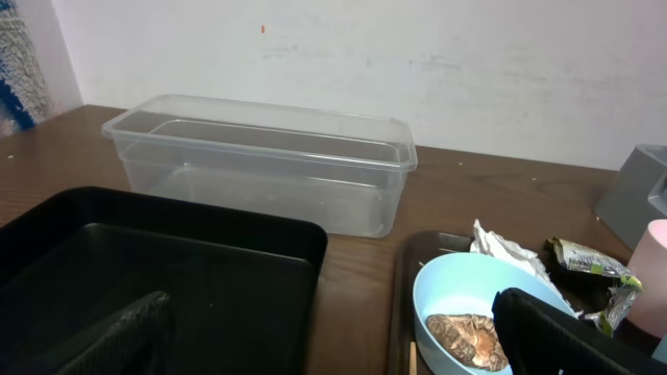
Input: Should the TCP slide left or right to align with the pale pink cup at x=647, y=265?
Output: right
Input: Should the TCP slide left or right to align with the small bowl at x=460, y=281?
Output: right
Input: Compute the distance along the gripper's forward axis from the finger tips to the pale pink cup at x=647, y=265.
Output: 150 mm
Input: How far past the fingertips, in the pointing direction, is the small bowl at x=460, y=281?
Output: 159 mm
